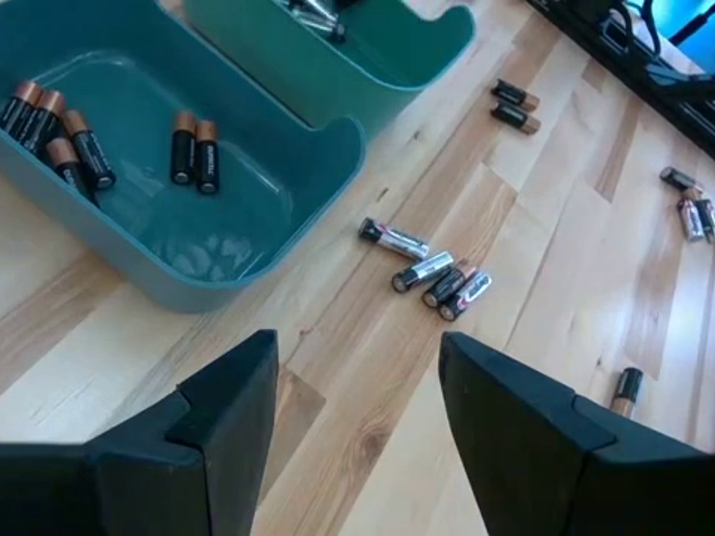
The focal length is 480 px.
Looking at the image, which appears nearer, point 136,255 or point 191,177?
point 136,255

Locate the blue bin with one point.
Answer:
(195, 276)

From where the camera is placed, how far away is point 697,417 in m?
0.411

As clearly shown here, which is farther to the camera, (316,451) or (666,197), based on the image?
(666,197)

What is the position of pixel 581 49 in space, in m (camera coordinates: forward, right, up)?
(0.604, 0.269, 0.263)

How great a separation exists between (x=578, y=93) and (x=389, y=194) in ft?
1.052

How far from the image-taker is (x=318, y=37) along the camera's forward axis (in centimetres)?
28.7

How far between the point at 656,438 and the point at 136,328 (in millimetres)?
241

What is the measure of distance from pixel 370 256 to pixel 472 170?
0.146 metres

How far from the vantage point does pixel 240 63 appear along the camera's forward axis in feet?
1.143

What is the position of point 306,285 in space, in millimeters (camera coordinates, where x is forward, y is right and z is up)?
(304, -33, -11)

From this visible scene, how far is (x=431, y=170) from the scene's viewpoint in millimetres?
400

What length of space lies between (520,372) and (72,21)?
12.67 inches

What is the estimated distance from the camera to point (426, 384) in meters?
0.313

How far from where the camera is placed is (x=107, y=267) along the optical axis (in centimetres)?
25.4

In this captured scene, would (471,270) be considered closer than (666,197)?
Yes

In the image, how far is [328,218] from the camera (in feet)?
1.096

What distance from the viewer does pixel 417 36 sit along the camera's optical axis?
401 millimetres
